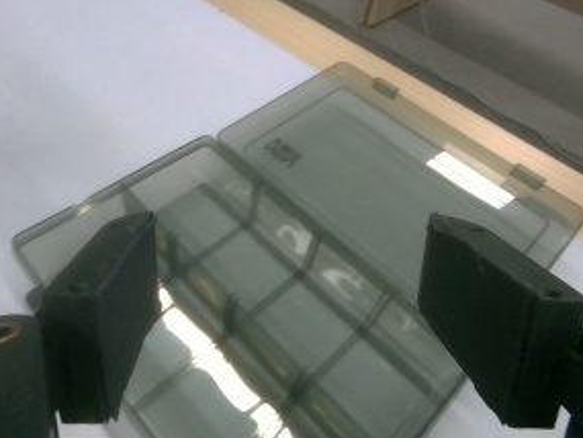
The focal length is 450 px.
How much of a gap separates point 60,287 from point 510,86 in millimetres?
1740

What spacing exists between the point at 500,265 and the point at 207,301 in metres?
0.192

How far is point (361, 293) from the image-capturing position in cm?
26.4

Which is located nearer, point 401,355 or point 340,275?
point 401,355

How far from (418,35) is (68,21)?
5.054 feet

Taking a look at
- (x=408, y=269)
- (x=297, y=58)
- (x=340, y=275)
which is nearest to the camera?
(x=340, y=275)

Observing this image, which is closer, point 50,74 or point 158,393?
point 158,393

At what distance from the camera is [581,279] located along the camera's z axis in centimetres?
30.5

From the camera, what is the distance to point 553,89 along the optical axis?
1586 mm

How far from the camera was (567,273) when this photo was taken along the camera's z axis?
12.05 inches

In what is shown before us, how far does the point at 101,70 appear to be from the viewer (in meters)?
0.363

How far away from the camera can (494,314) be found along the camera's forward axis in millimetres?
79

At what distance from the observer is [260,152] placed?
0.328 m

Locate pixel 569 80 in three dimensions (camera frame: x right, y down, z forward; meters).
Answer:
(0.965, -0.483, 1.636)

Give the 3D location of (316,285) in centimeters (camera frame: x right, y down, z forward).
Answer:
(1.4, 3.9, 26.6)

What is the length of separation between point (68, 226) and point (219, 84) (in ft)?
0.648

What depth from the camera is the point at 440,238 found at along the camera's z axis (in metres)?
0.094

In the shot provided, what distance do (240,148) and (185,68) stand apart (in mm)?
111

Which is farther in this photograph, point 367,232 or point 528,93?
point 528,93

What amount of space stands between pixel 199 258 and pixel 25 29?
0.296 m

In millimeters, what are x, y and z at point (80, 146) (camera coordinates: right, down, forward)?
(-153, -53, 308)

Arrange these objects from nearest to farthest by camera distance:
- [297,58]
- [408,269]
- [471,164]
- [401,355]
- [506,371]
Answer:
[506,371]
[401,355]
[408,269]
[471,164]
[297,58]

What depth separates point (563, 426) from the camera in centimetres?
24.5
